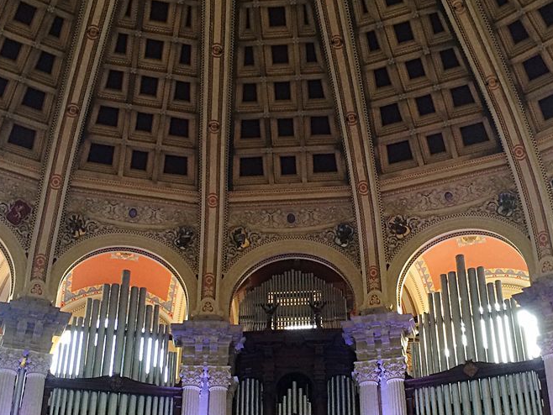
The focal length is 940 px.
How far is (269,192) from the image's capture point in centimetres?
3519

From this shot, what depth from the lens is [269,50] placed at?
3552 centimetres

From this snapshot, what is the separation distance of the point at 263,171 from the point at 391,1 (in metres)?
7.81

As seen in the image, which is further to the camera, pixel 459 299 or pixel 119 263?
pixel 119 263

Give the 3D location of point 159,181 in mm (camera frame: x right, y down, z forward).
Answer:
(-4413, -984, 35444)

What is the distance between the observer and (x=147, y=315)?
33012 mm

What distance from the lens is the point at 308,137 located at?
35634 mm

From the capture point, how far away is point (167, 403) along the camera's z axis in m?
30.9

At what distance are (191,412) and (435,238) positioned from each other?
10.6 metres

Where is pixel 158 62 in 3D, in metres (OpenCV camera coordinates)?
(-4.40, -5.39, 35.38)

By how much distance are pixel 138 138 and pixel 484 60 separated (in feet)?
42.4

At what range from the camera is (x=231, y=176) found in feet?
117

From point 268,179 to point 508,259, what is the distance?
1027cm

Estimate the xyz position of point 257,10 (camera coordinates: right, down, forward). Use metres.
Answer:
(-0.69, -7.26, 35.07)

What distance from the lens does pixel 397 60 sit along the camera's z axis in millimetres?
34628

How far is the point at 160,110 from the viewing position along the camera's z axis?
3553cm

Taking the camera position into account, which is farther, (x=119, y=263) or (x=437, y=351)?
(x=119, y=263)

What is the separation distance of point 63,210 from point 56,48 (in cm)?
592

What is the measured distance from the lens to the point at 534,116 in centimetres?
3326

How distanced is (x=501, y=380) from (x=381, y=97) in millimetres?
11564
